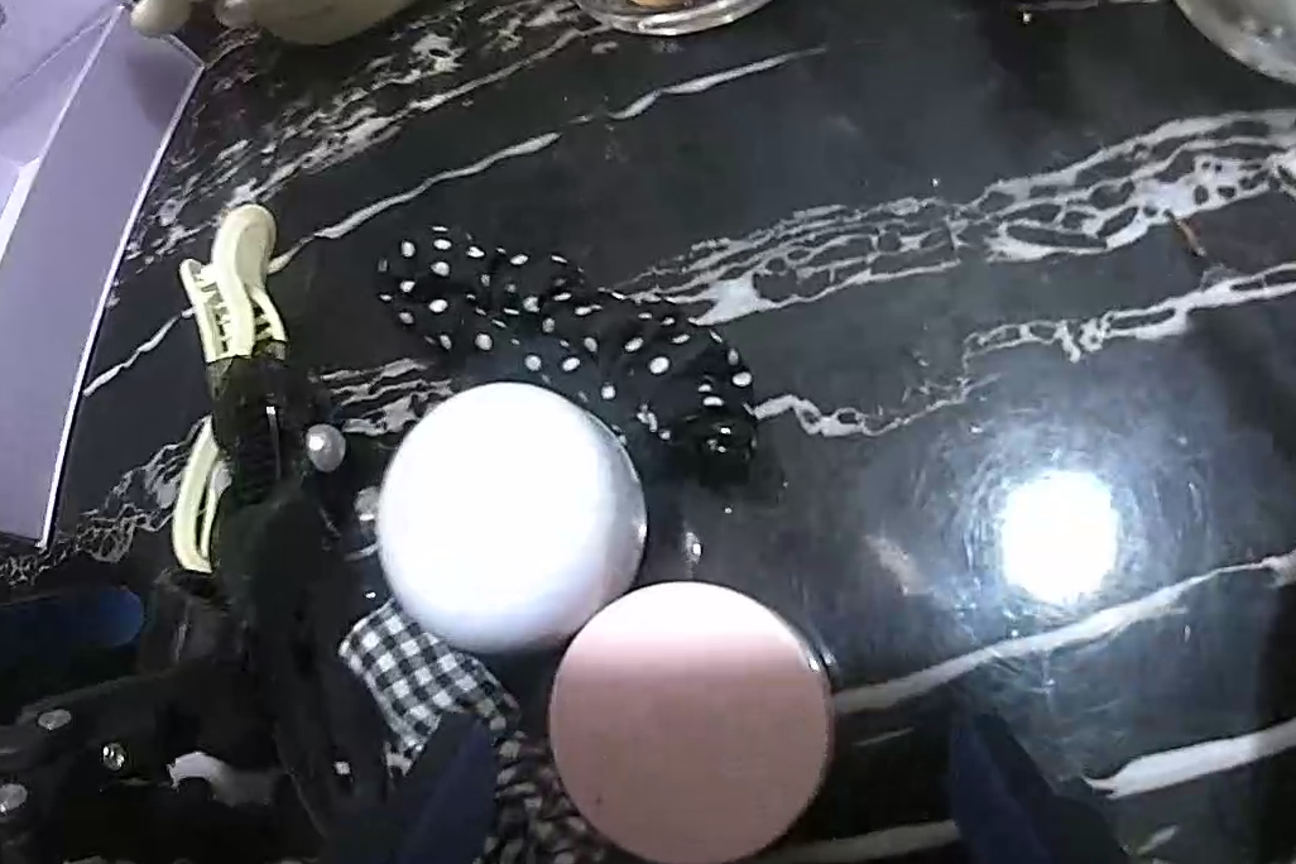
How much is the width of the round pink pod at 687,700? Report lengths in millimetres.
50 millimetres or so.

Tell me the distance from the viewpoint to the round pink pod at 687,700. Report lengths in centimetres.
13.0 centimetres from the camera.

